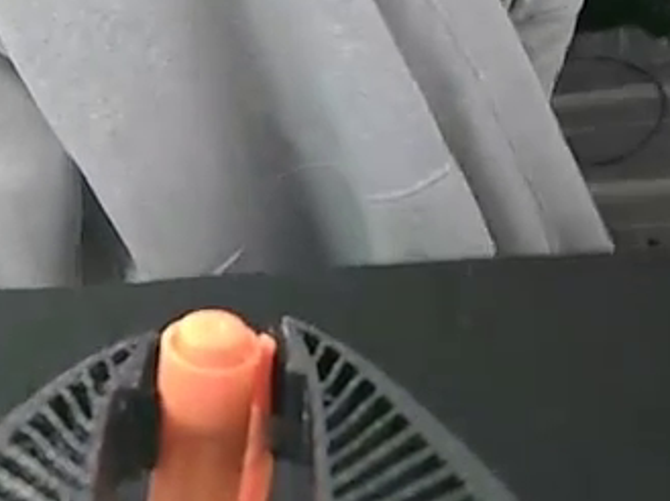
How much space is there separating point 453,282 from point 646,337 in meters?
0.10

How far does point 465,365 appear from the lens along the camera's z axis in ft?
1.52

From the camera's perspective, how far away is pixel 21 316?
0.57m

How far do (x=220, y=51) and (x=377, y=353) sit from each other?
221 millimetres

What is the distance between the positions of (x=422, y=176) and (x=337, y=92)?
0.257 feet

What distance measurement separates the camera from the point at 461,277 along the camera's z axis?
19.62 inches

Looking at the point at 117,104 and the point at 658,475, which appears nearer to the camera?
the point at 658,475

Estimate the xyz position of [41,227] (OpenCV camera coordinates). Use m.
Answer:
(-0.224, -0.017, 0.688)

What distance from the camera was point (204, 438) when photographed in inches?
4.99

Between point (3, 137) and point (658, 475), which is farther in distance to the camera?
point (3, 137)

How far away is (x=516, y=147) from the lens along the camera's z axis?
0.62 m

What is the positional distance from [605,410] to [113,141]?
13.71 inches

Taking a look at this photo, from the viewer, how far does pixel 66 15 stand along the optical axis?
0.56 m

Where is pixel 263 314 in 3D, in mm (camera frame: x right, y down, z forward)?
(-40, 36, 516)

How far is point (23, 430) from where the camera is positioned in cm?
10.6

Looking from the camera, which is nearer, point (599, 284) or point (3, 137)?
point (599, 284)

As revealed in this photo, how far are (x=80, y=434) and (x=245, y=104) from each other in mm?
505

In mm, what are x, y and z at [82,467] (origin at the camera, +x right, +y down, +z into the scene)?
(-28, 24, 101)

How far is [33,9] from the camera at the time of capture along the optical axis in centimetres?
55.7

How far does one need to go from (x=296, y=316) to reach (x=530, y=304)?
0.12 metres

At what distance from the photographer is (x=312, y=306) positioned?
0.51m
